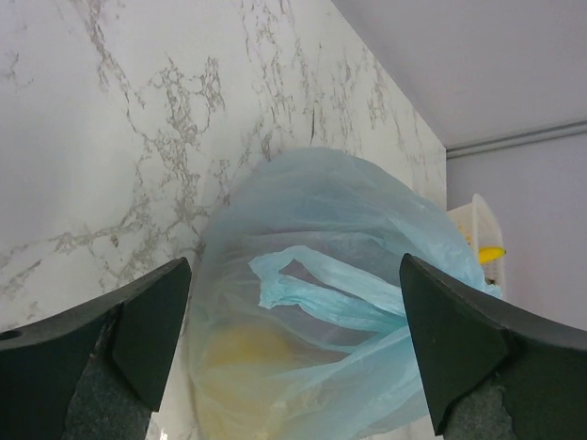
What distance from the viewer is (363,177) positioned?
1.003 ft

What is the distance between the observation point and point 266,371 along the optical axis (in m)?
0.239

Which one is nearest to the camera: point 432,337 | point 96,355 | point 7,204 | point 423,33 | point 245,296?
point 96,355

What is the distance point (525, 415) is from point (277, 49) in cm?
42.1

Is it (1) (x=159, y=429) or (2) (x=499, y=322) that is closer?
(2) (x=499, y=322)

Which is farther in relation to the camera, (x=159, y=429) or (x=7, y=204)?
(x=159, y=429)

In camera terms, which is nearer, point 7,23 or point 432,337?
point 432,337

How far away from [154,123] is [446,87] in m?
0.606

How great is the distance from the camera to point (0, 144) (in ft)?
0.687

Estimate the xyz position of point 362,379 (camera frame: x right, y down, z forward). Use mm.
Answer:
(41, 95, 218)

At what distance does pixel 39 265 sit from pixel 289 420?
0.590 feet

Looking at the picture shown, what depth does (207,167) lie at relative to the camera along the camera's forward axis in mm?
322

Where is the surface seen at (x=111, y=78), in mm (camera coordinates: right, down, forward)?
(-130, -102, 263)

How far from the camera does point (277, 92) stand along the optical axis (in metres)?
0.408

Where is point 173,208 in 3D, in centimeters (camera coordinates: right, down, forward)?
(-9.5, -0.9, 29.3)

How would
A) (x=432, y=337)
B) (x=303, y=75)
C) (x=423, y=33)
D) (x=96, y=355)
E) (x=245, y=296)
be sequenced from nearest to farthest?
(x=96, y=355), (x=432, y=337), (x=245, y=296), (x=303, y=75), (x=423, y=33)

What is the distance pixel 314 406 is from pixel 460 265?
133 millimetres

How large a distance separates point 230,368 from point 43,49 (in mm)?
241

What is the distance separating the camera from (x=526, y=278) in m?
0.768

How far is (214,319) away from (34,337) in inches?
8.38

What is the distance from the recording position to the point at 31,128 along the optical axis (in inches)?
8.74

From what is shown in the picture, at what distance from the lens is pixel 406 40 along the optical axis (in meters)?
0.599

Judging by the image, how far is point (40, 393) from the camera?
0.212ft
